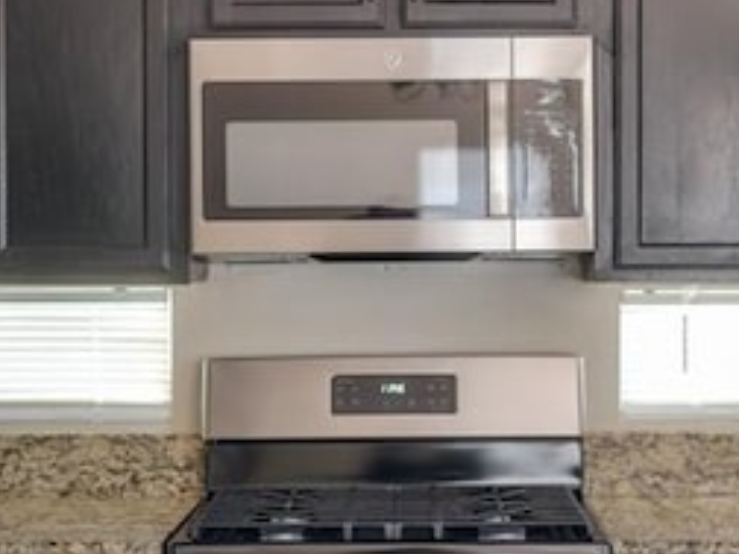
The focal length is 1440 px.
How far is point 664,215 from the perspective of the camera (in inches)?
114

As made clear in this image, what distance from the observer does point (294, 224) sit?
2.83 metres

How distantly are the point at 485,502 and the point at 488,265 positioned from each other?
1.77 feet

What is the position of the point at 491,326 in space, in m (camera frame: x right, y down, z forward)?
(0.27, 0.11, 3.19)

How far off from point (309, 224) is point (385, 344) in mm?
465

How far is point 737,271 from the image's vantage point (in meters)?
2.90

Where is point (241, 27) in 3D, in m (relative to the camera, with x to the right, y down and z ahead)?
(-0.25, -0.50, 2.89)

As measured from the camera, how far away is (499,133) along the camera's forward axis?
283 cm

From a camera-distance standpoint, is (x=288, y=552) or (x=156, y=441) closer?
(x=288, y=552)

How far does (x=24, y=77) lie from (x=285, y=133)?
1.77 feet

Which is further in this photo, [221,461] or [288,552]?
[221,461]

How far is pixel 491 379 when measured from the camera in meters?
3.13

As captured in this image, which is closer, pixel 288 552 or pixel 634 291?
pixel 288 552

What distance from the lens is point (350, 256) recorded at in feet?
9.39

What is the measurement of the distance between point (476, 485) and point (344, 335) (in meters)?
0.44

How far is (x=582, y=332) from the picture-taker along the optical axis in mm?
3183

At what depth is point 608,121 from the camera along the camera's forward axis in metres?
2.89

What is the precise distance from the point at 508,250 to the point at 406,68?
41cm

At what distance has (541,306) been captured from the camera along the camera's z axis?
3.19 meters

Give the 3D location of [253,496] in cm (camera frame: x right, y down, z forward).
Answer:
(-25, 47, 306)

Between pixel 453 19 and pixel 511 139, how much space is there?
275 mm
